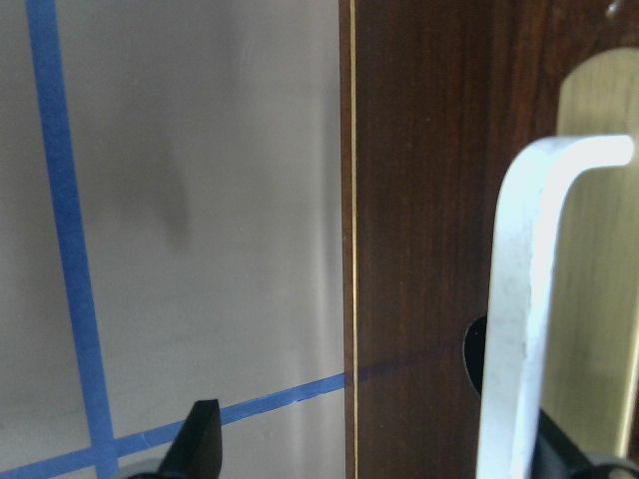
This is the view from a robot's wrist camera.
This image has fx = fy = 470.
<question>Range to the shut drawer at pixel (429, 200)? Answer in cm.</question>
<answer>19.6 centimetres</answer>
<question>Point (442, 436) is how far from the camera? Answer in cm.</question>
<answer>21.1 centimetres</answer>
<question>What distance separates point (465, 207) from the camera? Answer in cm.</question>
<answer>17.9 centimetres</answer>
